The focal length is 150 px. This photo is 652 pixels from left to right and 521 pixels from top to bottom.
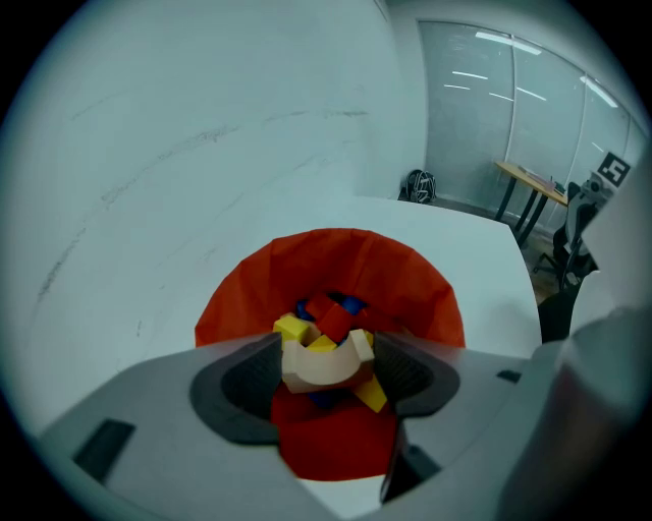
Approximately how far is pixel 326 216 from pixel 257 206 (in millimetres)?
242

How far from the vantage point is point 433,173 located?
5.547ft

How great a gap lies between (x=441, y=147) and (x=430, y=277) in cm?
238.0

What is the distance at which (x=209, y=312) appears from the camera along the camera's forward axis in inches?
3.78

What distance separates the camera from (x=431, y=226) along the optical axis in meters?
0.391

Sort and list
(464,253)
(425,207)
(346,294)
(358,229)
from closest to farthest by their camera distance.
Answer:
1. (358,229)
2. (346,294)
3. (464,253)
4. (425,207)

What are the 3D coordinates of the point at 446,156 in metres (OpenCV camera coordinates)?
(1.524, -1.329, 1.435)

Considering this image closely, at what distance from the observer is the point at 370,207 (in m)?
0.506

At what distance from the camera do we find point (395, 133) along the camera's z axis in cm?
101.5

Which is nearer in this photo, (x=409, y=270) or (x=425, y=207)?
(x=409, y=270)

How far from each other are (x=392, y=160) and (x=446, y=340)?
1.397 m

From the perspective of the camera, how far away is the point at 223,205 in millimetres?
195

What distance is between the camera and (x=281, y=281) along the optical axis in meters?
0.161

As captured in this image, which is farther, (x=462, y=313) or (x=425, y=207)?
(x=425, y=207)

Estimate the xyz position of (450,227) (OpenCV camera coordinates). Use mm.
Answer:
(365, -96, 376)

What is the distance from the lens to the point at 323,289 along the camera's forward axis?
0.187 m

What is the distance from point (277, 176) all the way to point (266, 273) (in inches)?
8.51

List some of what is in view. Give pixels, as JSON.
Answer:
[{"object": "beige arch-shaped block", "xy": [323, 362]}]
